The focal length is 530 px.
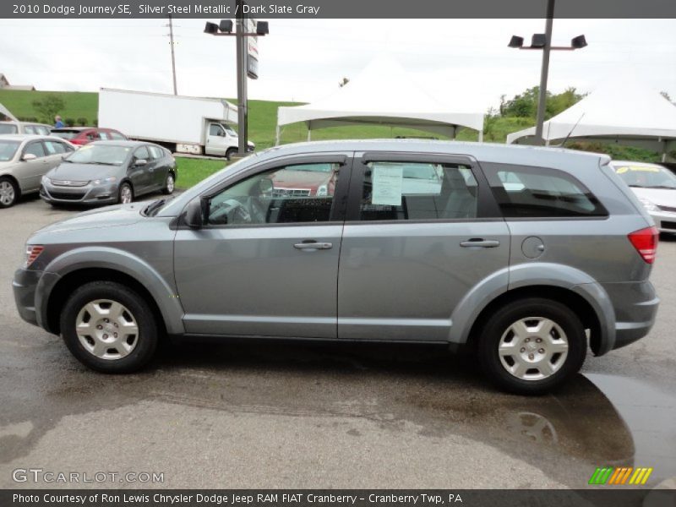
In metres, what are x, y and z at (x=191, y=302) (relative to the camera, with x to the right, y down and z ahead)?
(-1.04, 0.35, 3.74)

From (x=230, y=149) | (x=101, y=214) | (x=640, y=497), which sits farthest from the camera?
(x=230, y=149)

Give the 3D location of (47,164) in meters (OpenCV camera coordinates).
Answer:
(-7.09, -2.18, 12.92)

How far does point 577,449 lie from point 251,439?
6.21 ft

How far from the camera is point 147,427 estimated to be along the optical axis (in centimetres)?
319

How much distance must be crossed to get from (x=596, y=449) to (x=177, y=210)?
309cm

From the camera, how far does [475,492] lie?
2654 millimetres

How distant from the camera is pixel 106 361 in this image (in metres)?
3.84

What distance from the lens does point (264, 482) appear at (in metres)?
2.69

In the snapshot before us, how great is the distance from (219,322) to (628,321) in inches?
110

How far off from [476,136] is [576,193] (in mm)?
35127

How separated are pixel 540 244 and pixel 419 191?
874 millimetres

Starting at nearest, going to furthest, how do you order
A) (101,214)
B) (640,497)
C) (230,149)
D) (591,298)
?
1. (640,497)
2. (591,298)
3. (101,214)
4. (230,149)

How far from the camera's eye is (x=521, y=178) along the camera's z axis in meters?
3.61

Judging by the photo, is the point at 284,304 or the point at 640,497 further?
the point at 284,304

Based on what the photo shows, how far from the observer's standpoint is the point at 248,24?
1452 cm

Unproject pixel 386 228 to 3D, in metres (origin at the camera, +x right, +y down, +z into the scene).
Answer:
(0.33, -0.17, 3.59)

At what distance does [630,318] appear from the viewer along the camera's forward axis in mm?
3559

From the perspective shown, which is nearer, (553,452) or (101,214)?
(553,452)

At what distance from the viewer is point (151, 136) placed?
27.9 metres

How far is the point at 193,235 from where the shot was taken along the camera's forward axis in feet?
12.1

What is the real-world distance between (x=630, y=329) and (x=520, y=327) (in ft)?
2.40

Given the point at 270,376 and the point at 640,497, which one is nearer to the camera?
the point at 640,497
